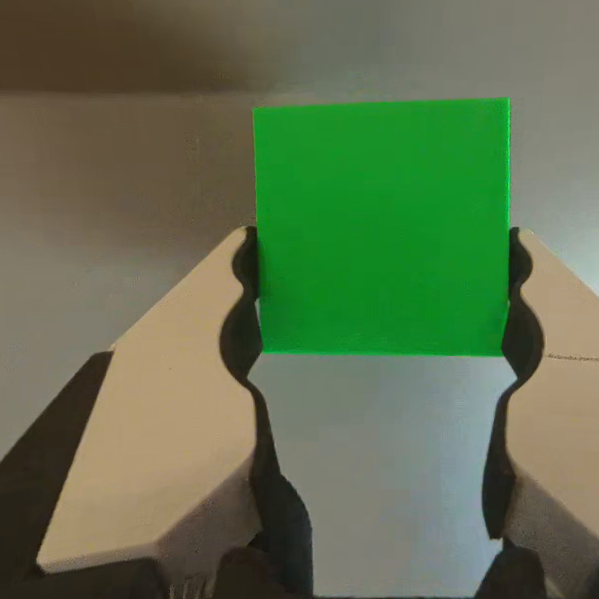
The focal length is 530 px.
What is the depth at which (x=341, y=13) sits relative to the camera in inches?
6.90

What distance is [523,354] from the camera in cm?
9.6

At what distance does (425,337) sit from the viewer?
0.403 ft

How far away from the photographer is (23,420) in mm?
179

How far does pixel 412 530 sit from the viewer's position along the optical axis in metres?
0.255

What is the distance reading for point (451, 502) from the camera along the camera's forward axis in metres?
0.259

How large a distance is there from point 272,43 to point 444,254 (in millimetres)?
99

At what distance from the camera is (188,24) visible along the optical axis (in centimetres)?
16.2

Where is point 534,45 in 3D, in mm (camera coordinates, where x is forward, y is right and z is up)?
(204, 102, 108)

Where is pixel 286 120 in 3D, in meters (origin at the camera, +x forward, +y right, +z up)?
(0.126, -0.001, 0.043)

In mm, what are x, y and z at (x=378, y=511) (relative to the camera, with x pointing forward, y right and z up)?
(243, 40, -97)

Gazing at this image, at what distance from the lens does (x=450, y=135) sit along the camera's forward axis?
0.381 ft

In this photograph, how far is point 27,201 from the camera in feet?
0.533
